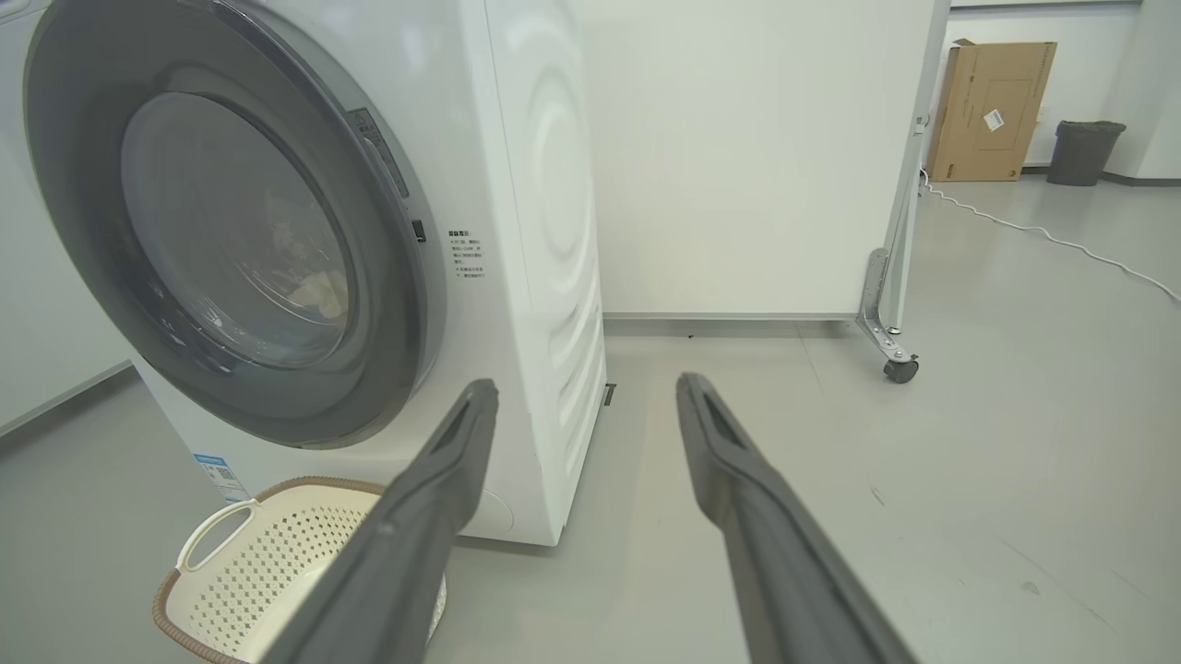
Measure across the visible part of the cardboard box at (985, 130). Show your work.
True span ≈ 62.9 cm
Edges: (975, 180), (1004, 43)
Apparent span = √((1004 − 975)² + (180 − 43)²) = 140 px
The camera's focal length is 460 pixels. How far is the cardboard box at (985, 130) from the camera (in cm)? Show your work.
Distance = focal length × true span / apparent span = 460 × 62.9 / 140 = 206.7 cm
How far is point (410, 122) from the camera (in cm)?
38.0
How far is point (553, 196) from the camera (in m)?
0.558
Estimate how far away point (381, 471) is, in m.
0.613
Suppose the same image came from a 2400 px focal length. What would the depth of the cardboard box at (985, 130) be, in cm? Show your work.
Distance = focal length × true span / apparent span = 2400 × 62.9 / 140 = 1078.3 cm
